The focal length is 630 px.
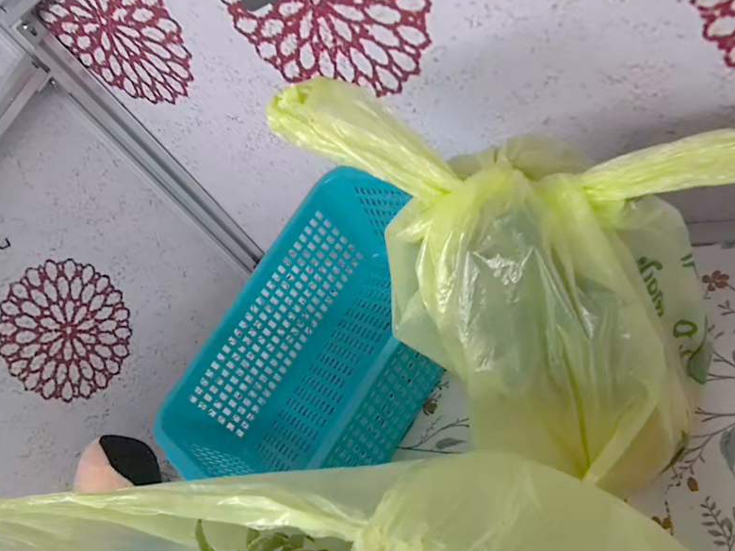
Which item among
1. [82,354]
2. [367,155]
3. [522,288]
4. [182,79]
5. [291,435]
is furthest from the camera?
[82,354]

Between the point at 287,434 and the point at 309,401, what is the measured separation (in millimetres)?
42

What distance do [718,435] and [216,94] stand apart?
589mm

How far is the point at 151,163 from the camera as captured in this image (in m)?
0.874

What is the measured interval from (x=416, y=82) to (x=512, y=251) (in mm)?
318

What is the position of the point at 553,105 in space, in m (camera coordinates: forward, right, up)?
(0.569, 0.156, 0.129)

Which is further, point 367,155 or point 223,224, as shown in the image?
point 223,224

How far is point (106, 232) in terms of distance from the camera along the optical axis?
0.842 m

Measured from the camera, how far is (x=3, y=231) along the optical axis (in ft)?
2.460

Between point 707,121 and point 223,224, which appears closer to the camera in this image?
point 707,121

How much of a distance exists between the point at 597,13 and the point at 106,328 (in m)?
0.663

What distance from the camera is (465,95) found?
0.598m

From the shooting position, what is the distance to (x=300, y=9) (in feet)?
1.977

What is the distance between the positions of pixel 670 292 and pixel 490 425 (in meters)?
0.124

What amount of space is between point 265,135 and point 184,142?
14.7cm

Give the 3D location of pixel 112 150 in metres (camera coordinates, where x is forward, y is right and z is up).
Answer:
(0.853, -0.337, 0.148)

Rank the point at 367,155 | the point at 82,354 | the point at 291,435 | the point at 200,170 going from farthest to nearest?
the point at 200,170, the point at 82,354, the point at 291,435, the point at 367,155

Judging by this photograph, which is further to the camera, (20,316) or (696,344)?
(20,316)

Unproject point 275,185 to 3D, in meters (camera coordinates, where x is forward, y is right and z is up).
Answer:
(0.836, -0.120, 0.103)

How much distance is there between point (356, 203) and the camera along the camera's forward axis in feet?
2.446

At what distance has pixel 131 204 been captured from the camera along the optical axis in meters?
0.869

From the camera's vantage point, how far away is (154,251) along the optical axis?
0.892 m

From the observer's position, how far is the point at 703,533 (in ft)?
1.326
